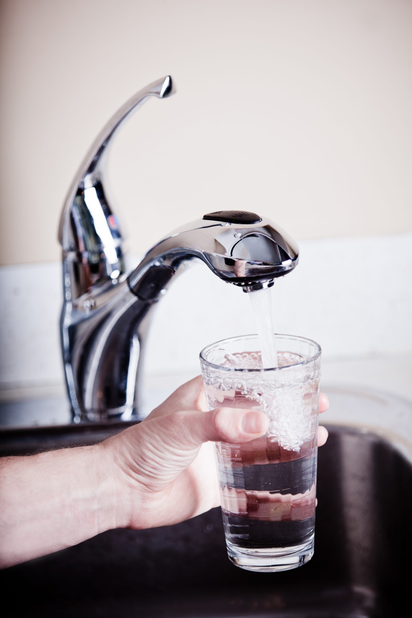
camera proximity the clear glass tumbler vs the chrome faucet: The clear glass tumbler.
range to pixel column 90, row 22: 86 cm.
pixel column 6, row 391 depth estimate: 92 cm.
pixel column 126, row 52 z distance from camera: 86 cm.
distance from the chrome faucet at pixel column 135, row 293 to the clear glass tumbler at pixel column 270, row 457: 23 cm.
depth at pixel column 117, row 260: 78 cm.
